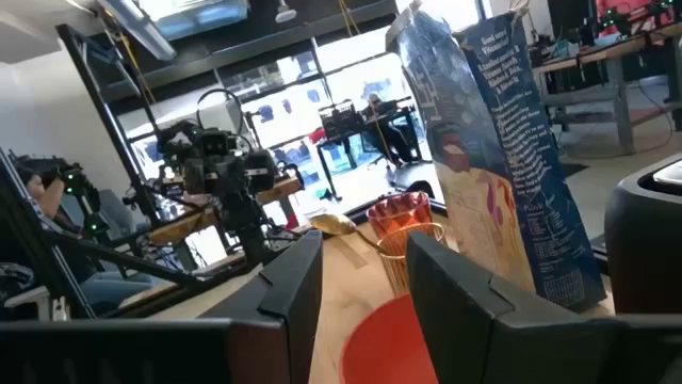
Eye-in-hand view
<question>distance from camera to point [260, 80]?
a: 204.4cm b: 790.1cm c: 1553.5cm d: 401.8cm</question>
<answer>d</answer>
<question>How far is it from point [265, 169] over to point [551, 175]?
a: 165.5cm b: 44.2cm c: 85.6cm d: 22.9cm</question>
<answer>b</answer>
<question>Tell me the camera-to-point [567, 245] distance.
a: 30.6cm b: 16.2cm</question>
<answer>a</answer>
